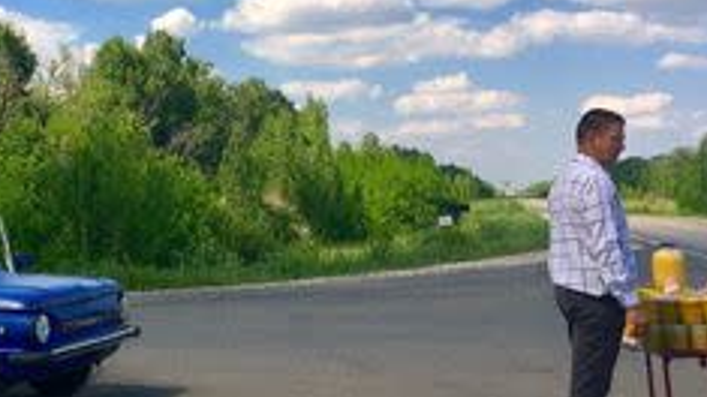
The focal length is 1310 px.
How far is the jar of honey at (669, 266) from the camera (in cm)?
815.6
